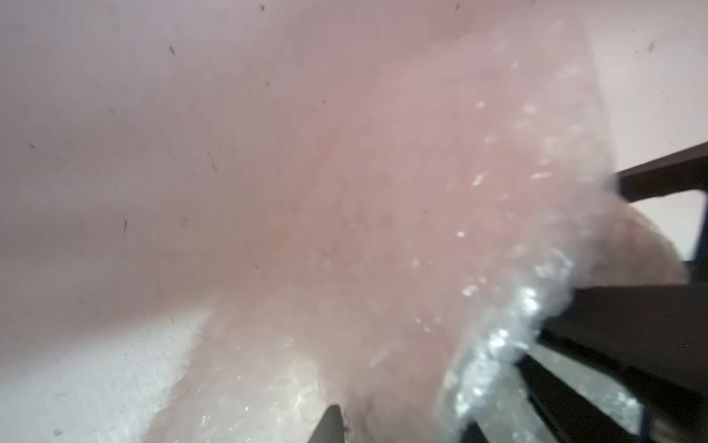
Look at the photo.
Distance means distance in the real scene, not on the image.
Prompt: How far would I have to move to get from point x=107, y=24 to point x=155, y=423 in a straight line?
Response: Looks like 12.6 centimeters.

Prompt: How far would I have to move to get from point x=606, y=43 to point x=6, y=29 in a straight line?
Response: Looks like 28.9 centimeters.

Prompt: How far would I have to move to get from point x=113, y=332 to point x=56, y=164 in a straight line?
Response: Looks like 5.2 centimeters.

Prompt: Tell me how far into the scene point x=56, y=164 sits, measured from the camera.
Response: Looks like 11.6 centimeters.

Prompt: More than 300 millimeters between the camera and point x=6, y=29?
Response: Nope

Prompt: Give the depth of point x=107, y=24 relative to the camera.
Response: Close to 11.7 centimeters.

